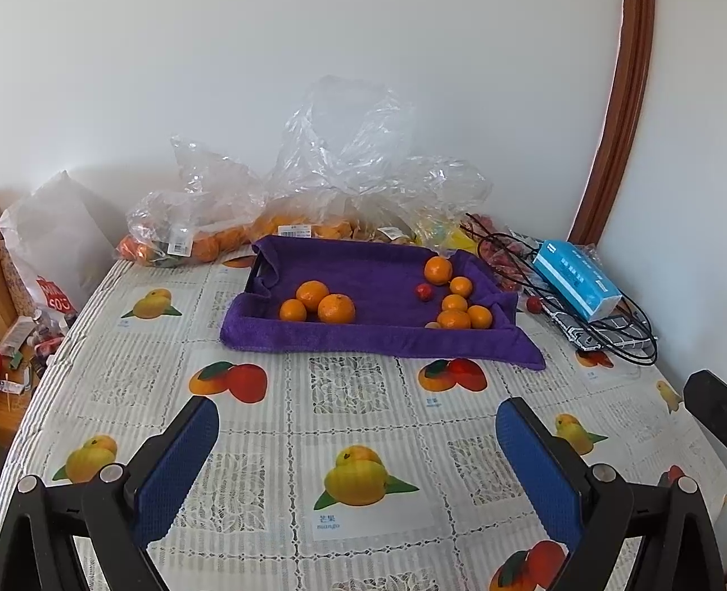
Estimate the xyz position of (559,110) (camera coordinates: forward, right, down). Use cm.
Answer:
(56.1, 40.7, -38.5)

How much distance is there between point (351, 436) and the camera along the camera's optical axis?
30.0 centimetres

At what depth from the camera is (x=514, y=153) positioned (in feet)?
2.023

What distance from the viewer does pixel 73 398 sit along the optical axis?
0.263m

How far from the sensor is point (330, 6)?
0.414 meters

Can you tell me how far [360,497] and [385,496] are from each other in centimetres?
2.1

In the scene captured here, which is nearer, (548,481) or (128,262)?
(548,481)

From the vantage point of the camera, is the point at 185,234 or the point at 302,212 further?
the point at 302,212

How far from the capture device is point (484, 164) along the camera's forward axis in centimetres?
62.8

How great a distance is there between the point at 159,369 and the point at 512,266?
540 millimetres

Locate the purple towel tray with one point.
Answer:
(363, 338)

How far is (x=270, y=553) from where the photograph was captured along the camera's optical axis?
0.197 m

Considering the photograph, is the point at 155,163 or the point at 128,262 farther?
the point at 155,163

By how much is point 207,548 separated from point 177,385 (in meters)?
0.174

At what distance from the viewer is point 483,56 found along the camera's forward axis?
0.491 m

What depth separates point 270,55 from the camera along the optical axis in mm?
453

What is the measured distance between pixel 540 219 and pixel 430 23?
1.610 feet

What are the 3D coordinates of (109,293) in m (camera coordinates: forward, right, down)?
(0.409, -0.370, -0.004)
